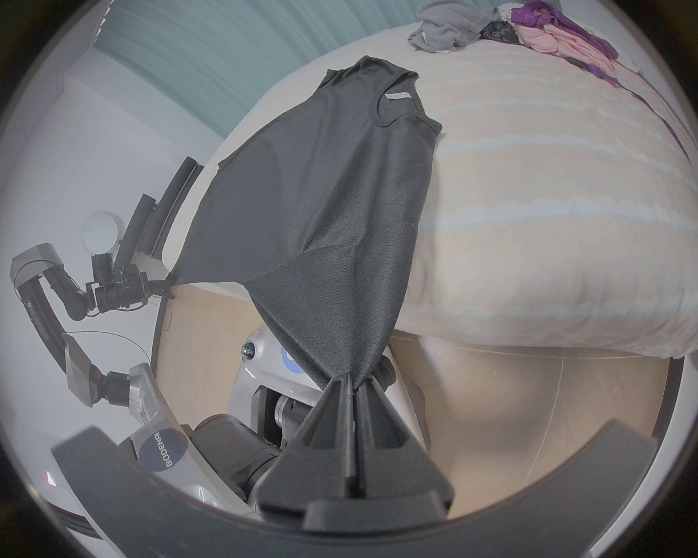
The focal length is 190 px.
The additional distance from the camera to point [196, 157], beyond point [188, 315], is 34cm.
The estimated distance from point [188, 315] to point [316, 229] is 173cm.
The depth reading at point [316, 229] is 17cm.
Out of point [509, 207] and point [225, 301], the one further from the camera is point [225, 301].
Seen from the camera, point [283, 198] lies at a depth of 24cm.
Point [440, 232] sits 12cm from the camera.
